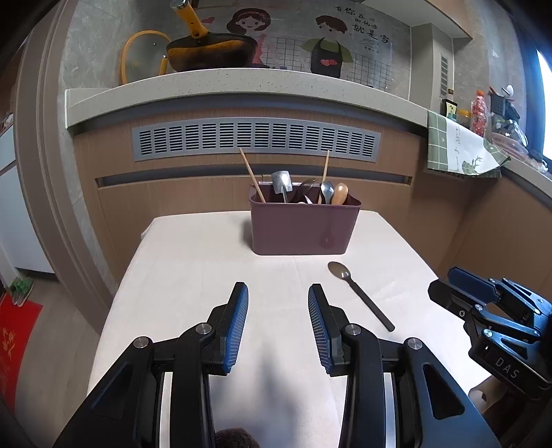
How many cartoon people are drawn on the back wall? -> Two
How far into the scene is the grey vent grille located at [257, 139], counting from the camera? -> roughly 42.5 cm
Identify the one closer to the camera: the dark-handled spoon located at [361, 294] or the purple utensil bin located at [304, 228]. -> the dark-handled spoon
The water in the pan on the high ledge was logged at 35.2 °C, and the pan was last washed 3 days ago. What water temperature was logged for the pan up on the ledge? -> The water in the pan was logged at 35.2 °C.
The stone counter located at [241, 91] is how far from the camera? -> roughly 34.4 cm
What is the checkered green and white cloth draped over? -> The cloth is draped over the edge of the counter on the right.
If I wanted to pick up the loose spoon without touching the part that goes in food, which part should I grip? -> Handle
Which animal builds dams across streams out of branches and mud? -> The beaver
